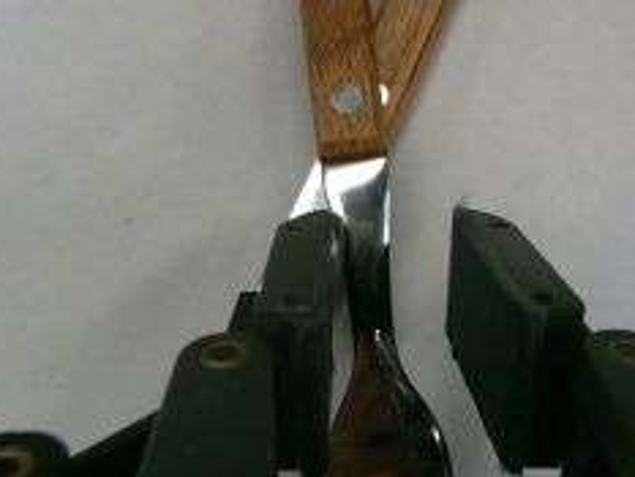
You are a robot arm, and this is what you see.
Looking at this photo, what's the depth of the fork at pixel [366, 260]?
A) 47 mm
B) 133 mm
C) 66 mm
D) 94 mm

D) 94 mm

Looking at this photo, what's the depth of the spot at pixel [55, 453]?
A) 61 mm
B) 112 mm

A) 61 mm

Looking at this photo, what's the depth of the spot at pixel [74, 432]?
A) 67 mm
B) 119 mm

B) 119 mm

Looking at this photo, what's the depth of the spot at pixel [132, 203]?
A) 128 mm
B) 257 mm
C) 1041 mm
D) 517 mm

A) 128 mm

Looking at this photo, what's the depth of the spot at pixel [224, 183]?
A) 128 mm
B) 261 mm

A) 128 mm

Looking at this photo, what's the depth of the spot at pixel [148, 20]?
A) 227 mm
B) 135 mm
C) 381 mm
D) 81 mm

B) 135 mm

Compare the depth of the spot at pixel [342, 118] and the spot at pixel [271, 50]. Which is farther?
A) the spot at pixel [271, 50]
B) the spot at pixel [342, 118]

A) the spot at pixel [271, 50]

